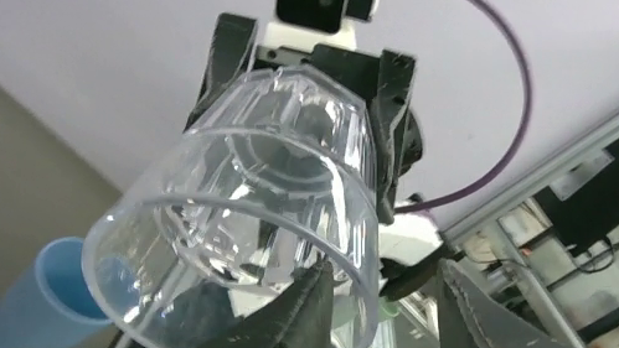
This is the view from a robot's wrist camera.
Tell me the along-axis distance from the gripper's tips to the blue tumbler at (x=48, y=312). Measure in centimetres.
About 10.3 cm
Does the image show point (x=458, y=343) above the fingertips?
No
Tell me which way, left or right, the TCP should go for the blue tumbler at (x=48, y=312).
Left
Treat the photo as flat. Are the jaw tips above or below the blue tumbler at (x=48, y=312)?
Above
